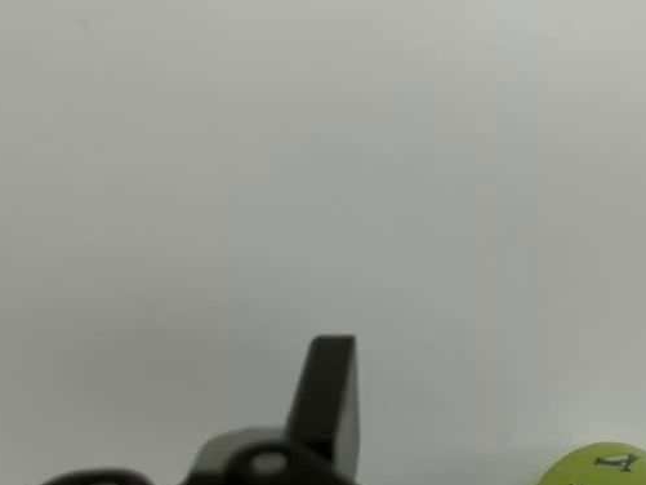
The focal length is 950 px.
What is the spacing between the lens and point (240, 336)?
0.451 meters

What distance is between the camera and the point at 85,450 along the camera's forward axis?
455mm

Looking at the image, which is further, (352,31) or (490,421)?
(490,421)

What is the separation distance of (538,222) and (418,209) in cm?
5.9

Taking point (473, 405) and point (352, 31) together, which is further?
point (473, 405)

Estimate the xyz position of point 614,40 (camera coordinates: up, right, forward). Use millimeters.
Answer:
(96, 138, 438)

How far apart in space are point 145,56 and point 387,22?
0.354 ft

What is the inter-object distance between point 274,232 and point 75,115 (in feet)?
0.327

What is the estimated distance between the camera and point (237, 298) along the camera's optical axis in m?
0.448

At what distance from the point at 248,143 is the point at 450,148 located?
0.306ft

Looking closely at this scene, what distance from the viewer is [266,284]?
44.7 cm

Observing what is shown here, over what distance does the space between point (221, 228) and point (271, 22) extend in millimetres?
96

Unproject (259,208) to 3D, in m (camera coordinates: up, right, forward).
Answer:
(0.016, -0.028, 0.442)

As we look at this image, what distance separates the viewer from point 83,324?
446 mm

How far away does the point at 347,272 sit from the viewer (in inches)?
17.67

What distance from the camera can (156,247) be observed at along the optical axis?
0.442 meters

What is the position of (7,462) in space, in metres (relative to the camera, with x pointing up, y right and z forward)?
(-0.101, -0.143, 0.454)

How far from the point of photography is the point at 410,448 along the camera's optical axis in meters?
0.465

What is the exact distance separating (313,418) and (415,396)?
33.8 cm

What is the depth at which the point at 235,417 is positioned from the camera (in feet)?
1.499
